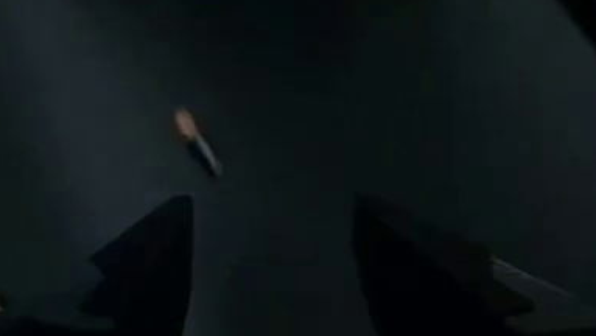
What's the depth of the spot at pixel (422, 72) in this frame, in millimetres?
~387 mm.
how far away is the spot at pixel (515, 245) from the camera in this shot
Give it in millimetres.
~370 mm.
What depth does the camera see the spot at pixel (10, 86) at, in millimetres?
~346 mm.
